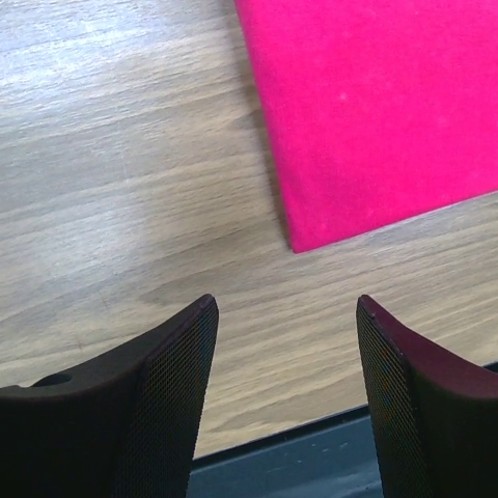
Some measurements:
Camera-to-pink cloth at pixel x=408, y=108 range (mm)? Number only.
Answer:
184
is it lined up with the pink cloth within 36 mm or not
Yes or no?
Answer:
No
